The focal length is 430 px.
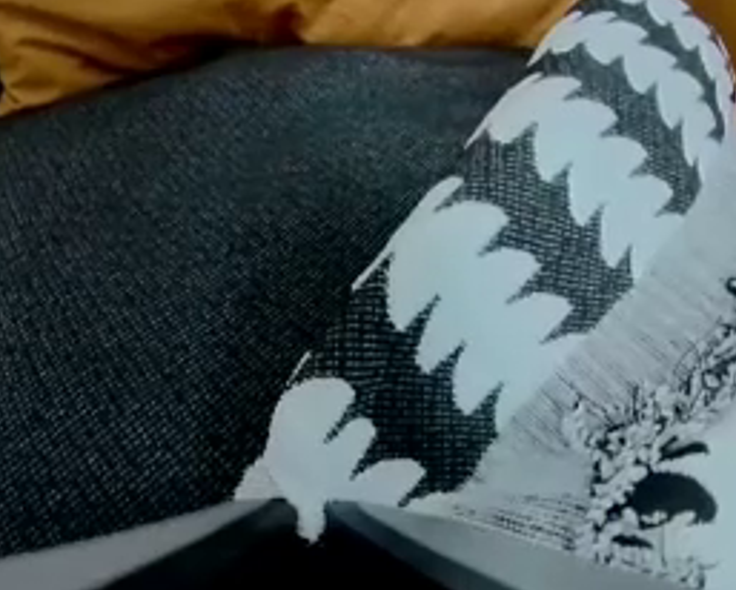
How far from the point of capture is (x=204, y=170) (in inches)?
6.73

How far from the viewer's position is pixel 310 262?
149mm

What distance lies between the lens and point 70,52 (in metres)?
0.22

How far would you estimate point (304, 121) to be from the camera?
196mm

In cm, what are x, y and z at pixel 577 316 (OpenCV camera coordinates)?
(6.3, 0.7, 12.6)

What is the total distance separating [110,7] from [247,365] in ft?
0.79

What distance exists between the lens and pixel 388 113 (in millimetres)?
204

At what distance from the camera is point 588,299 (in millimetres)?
128

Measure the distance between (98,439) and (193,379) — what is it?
0.107ft

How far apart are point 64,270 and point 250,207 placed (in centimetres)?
7.4

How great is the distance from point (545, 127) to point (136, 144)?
17.1 centimetres

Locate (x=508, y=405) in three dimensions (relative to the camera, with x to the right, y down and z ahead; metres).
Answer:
(0.039, 0.030, 0.117)

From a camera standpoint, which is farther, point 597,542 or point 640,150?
point 640,150

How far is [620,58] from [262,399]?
18.6cm

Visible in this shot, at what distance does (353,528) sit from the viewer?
8.9 centimetres

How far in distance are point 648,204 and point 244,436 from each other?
0.498 feet

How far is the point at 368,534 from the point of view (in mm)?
87

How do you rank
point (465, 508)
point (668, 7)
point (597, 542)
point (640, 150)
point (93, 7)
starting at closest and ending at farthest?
point (597, 542) → point (465, 508) → point (640, 150) → point (668, 7) → point (93, 7)

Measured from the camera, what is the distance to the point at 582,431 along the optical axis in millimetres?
110

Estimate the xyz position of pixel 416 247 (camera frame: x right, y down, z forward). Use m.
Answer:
(0.013, -0.013, 0.116)

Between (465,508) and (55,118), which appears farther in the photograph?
(55,118)

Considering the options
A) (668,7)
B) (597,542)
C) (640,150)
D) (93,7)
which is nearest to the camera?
(597,542)

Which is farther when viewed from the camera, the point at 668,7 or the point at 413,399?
the point at 668,7
